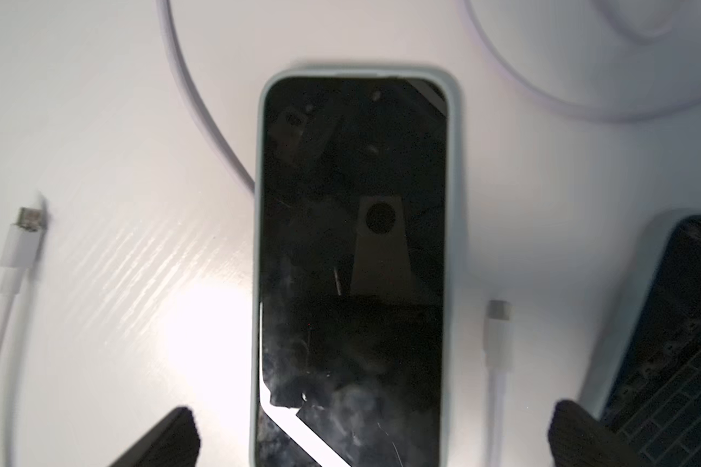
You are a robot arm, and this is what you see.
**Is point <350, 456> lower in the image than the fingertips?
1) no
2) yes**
2

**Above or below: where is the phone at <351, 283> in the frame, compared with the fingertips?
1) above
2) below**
1

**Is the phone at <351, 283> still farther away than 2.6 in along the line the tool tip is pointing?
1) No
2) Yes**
1

